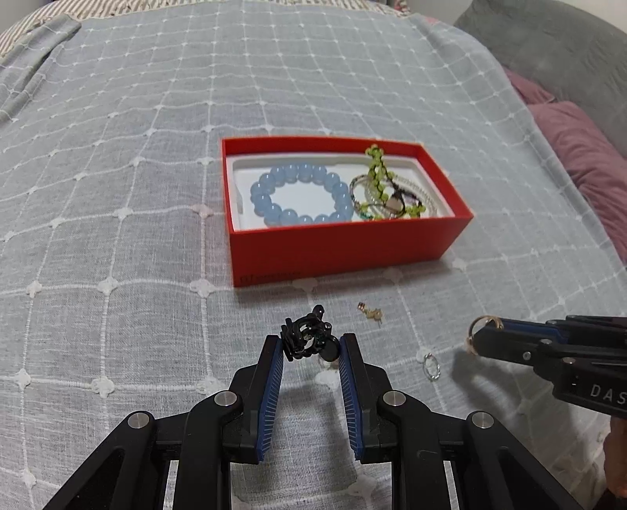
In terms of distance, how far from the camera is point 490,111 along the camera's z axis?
50.8cm

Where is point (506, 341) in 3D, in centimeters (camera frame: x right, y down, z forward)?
(11.3, 4.6, 13.6)

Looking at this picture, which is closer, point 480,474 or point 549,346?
point 480,474

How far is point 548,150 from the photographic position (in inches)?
16.71

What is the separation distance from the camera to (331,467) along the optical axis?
130mm

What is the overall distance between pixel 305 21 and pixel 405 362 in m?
0.801

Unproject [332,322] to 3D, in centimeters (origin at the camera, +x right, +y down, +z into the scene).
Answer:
(1.3, 4.0, 19.0)

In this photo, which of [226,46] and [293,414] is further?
[226,46]

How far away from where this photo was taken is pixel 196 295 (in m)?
0.179

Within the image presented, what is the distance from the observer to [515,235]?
293 millimetres

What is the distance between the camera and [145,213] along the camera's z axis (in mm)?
209

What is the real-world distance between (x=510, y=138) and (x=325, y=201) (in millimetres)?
564

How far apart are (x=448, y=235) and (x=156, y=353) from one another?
22.7cm

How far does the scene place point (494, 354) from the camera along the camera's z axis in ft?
0.468

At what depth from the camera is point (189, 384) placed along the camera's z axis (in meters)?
0.144

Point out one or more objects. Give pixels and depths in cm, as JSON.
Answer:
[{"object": "bed", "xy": [118, 196], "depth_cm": 21.3}, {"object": "red box", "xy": [341, 247], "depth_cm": 18.7}]

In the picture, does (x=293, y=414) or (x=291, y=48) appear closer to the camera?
(x=293, y=414)

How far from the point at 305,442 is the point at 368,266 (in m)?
0.135
